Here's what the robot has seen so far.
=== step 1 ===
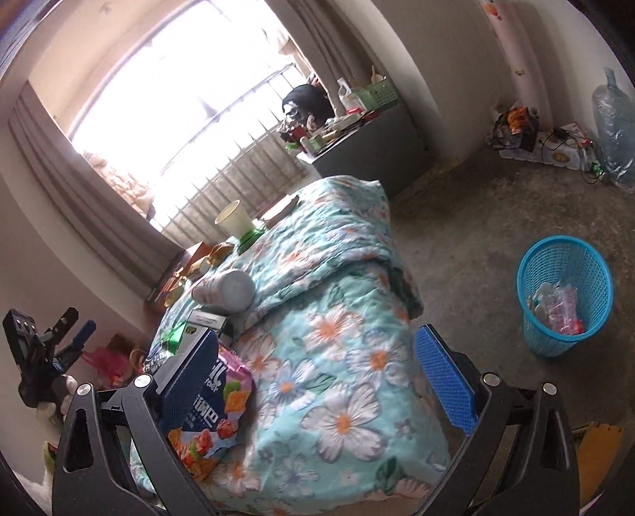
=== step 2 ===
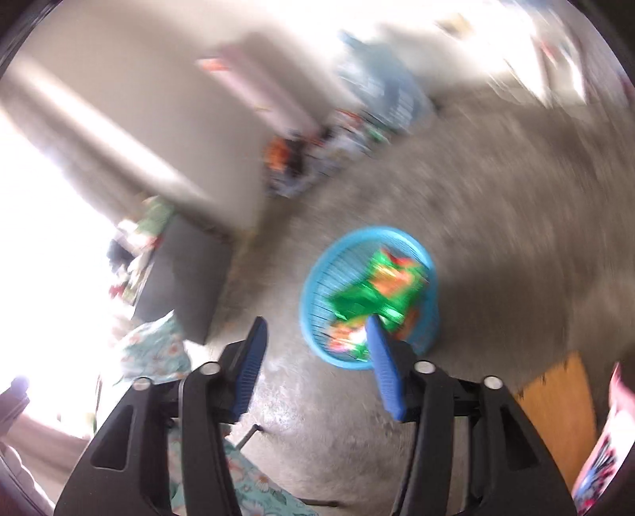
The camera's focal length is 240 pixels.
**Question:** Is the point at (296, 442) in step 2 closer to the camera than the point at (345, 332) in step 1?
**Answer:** No

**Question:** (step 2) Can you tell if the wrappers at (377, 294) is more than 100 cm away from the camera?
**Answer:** No

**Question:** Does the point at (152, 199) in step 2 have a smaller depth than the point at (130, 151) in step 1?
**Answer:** Yes

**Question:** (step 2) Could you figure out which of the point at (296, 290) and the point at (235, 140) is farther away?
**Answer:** point at (235, 140)

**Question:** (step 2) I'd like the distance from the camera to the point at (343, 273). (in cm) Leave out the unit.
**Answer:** 51

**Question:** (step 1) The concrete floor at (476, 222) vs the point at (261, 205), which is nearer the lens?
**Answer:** concrete floor at (476, 222)

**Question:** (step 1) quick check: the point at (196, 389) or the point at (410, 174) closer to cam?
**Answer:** point at (196, 389)

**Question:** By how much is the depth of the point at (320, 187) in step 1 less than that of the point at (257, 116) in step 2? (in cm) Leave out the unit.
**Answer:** 80

